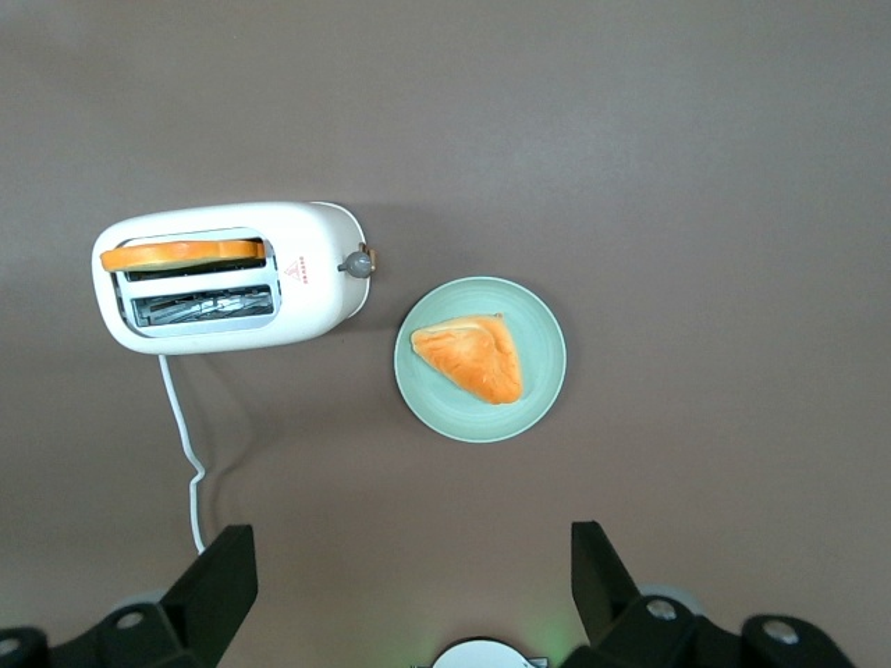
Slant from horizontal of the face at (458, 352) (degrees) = 15 degrees
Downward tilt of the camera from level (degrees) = 79 degrees
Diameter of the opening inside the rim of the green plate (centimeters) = 19cm
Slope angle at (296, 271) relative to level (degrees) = 2 degrees
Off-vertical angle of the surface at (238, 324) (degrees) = 63 degrees
